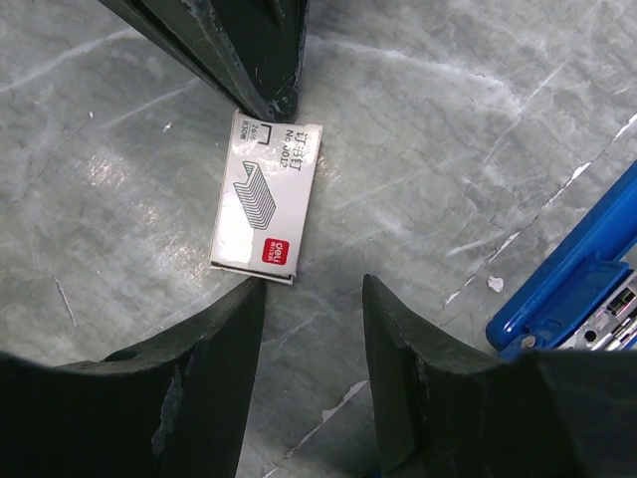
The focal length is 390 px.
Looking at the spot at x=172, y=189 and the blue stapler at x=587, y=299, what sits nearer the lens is the blue stapler at x=587, y=299.
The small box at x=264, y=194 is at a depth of 144 mm.
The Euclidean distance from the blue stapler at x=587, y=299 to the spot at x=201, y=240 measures 139 mm.
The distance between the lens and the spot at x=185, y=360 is 73 mm.
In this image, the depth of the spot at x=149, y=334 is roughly 152 mm.
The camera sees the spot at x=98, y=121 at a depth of 150 mm.
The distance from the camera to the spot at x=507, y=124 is 155 mm.
